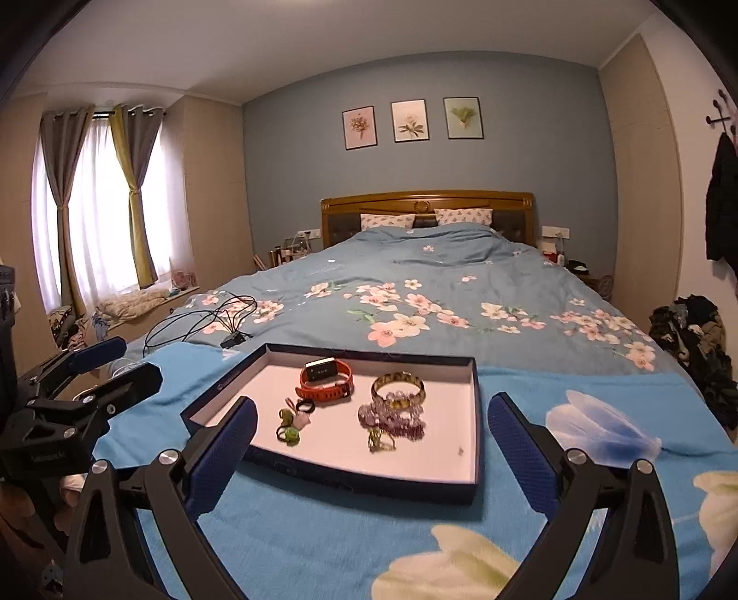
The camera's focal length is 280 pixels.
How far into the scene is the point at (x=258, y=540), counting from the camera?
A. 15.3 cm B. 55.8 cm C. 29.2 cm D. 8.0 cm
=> A
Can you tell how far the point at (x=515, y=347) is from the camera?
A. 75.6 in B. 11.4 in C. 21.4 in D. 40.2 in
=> C
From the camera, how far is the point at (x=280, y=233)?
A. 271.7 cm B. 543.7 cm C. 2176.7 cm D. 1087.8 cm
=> A
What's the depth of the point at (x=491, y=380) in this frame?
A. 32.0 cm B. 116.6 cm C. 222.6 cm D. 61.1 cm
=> A
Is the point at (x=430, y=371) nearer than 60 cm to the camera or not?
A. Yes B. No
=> A
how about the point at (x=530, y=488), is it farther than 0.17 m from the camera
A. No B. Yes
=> A
